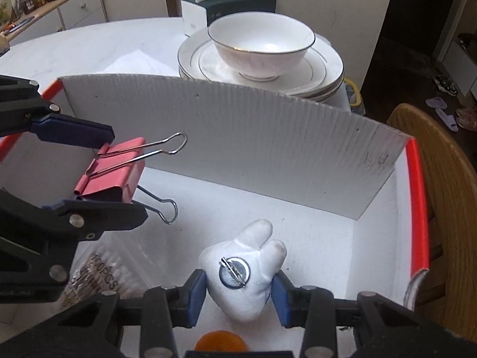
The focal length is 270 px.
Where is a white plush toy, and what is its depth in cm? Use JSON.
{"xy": [242, 277], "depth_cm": 13.5}
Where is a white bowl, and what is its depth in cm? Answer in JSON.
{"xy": [262, 44], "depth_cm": 27.9}
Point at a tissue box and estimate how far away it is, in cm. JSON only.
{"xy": [227, 2], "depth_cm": 33.5}
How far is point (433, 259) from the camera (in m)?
0.29
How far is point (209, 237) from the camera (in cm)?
22.3
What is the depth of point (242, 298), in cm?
13.5
